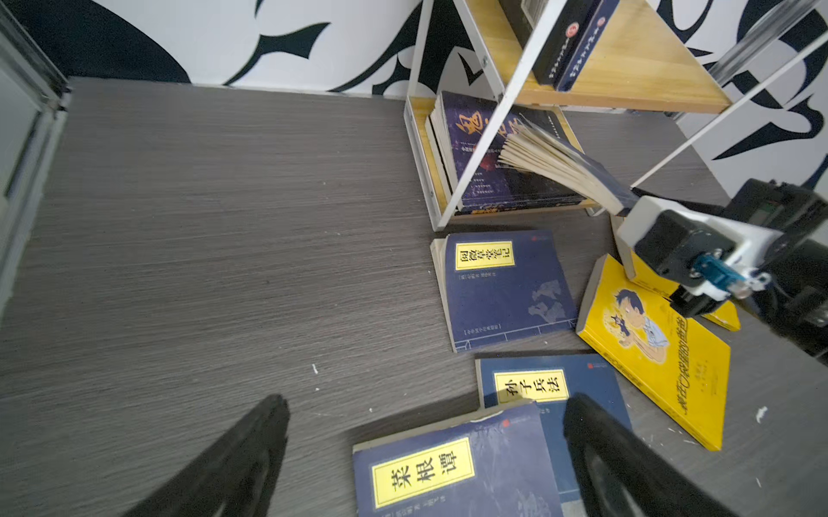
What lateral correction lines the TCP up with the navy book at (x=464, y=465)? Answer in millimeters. From here, 38 millimeters right.
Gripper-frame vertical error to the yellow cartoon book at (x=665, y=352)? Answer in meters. The up/down offset of the yellow cartoon book at (x=665, y=352) from the tool axis, in the gripper frame, is 0.200 meters down.
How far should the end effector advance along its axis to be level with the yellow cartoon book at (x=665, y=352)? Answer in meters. The yellow cartoon book at (x=665, y=352) is 0.217 meters ahead.
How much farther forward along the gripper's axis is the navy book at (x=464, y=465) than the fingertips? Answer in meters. Estimated 0.092 meters.
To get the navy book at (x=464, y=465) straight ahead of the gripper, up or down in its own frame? In the end effector's frame, pointing straight at the navy book at (x=464, y=465) requires the gripper to move down.
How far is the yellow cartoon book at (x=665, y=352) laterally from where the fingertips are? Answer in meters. Close to 0.321 meters right.
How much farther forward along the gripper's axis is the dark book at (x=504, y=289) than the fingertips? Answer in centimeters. Around 24.3 centimeters forward.
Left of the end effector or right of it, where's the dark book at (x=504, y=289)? The dark book at (x=504, y=289)? right.
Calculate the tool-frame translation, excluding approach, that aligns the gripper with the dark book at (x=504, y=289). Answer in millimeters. The in-plane displacement from the gripper axis to the dark book at (x=504, y=289) amounts to 106 millimeters right and 122 millimeters down.
